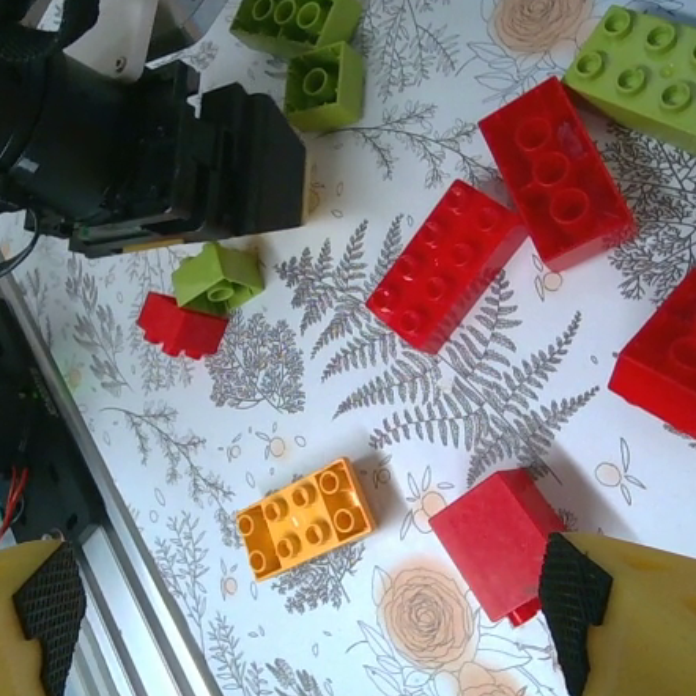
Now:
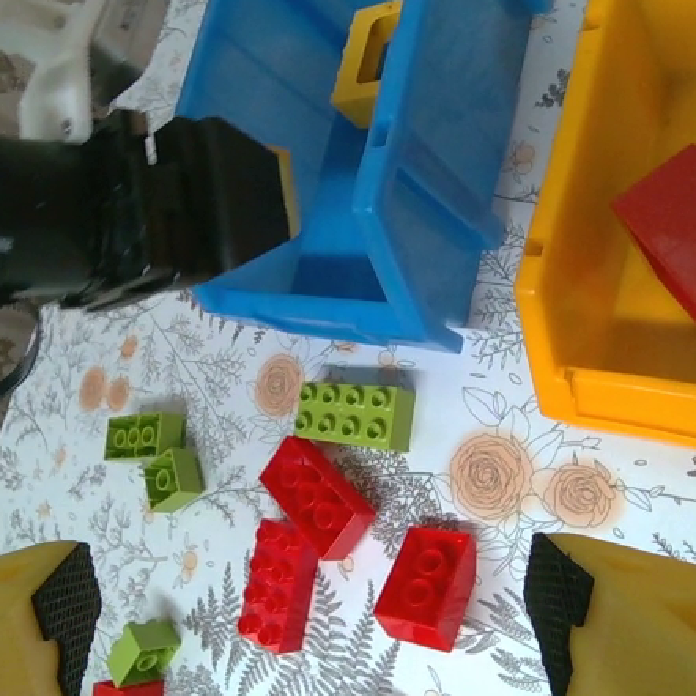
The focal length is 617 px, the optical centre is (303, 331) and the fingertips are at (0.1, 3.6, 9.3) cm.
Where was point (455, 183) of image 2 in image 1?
out of view
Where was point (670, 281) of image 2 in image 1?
out of view
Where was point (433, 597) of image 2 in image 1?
out of view
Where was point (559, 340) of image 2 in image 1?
out of view
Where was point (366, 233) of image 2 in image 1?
out of view
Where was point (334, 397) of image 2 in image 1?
[667, 43]
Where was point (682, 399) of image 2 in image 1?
out of view
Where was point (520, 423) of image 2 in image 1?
out of view
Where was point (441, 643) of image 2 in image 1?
out of view
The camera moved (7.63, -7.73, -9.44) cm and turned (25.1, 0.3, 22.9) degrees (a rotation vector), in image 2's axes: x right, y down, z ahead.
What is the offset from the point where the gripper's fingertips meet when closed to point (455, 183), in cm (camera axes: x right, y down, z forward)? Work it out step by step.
In image 1: out of view, so can't triangulate
Estimated depth ≈ 27.6 cm
Right of the camera = (x − centre x) × depth / focal length = (455 − 303) × 27.6 / 617 = 6.8 cm
Down from the camera = (y − centre y) × depth / focal length = (183 − 331) × 27.6 / 617 = -6.6 cm
Offset = (right, down, depth) − fingertips = (6.8, -6.6, 27.6) − (0.1, 3.6, 9.3) = (6.7, -10.2, 18.3) cm
Between the fingers? no
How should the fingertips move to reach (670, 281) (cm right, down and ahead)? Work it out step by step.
In image 1: out of view, so can't triangulate
Estimated depth ≈ 21.5 cm
Right of the camera = (x − centre x) × depth / focal length = (670 − 303) × 21.5 / 617 = 12.8 cm
Down from the camera = (y − centre y) × depth / focal length = (281 − 331) × 21.5 / 617 = -1.7 cm
Offset = (right, down, depth) − fingertips = (12.8, -1.7, 21.5) − (0.1, 3.6, 9.3) = (12.7, -5.3, 12.2) cm
Between the fingers? no
